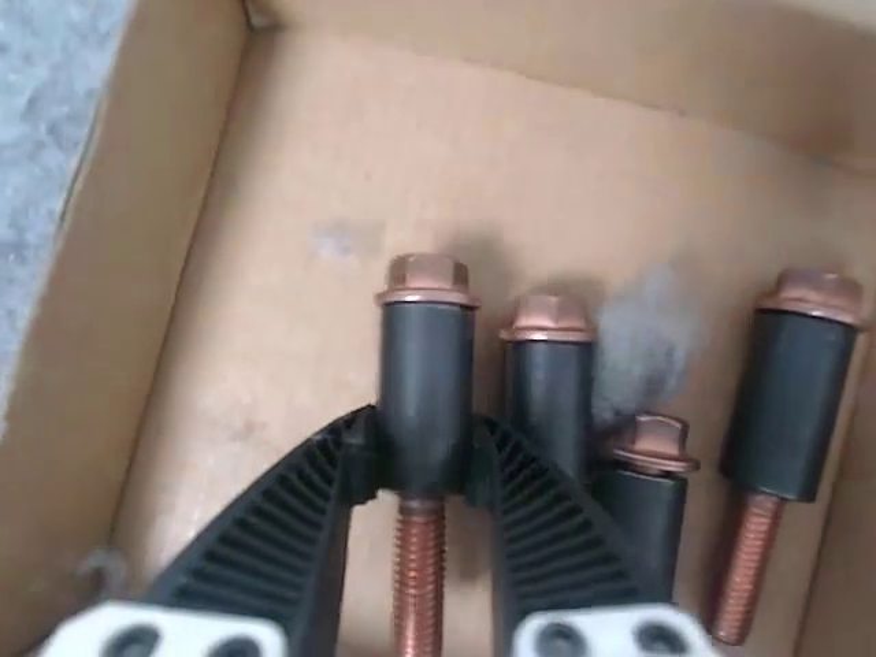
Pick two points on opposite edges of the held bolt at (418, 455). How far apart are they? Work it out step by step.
Real span: about 1.5 cm
Edge pixels: (388, 455), (467, 455)
Apparent span = 467 - 388 = 79 px
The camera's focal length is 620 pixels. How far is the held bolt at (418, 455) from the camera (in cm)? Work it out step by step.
Depth = focal length * real span / apparent span = 620 * 1.5 / 79 = 11.8 cm
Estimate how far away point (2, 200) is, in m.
0.147
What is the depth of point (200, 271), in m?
0.139
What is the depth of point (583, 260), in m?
0.139
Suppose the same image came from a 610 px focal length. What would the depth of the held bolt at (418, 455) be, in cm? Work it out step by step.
Depth = focal length * real span / apparent span = 610 * 1.5 / 79 = 11.6 cm
